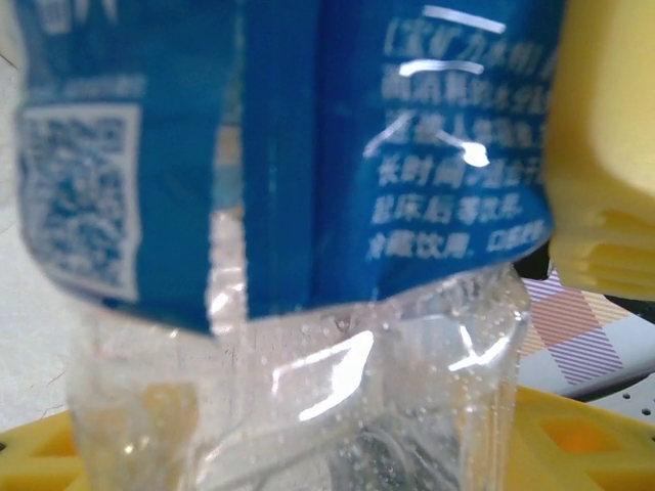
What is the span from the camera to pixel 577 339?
2.121 feet

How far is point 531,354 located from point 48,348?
0.692 metres

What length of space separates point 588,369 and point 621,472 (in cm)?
74.0

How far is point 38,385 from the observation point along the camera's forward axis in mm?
251

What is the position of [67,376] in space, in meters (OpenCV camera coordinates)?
(-0.171, 0.087, 0.267)

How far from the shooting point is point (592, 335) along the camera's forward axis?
2.091 ft

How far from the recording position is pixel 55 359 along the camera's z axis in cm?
26.7

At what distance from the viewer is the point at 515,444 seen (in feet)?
0.202

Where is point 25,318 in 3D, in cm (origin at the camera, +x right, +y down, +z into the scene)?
(-19.7, 4.8, 26.4)

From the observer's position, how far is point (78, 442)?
65 mm

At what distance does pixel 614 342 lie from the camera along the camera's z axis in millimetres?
629

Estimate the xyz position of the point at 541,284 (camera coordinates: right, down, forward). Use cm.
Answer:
(35.4, 6.1, 64.1)

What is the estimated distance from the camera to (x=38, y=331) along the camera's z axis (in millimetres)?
267

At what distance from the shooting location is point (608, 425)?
0.066 meters

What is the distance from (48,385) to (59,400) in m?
0.012
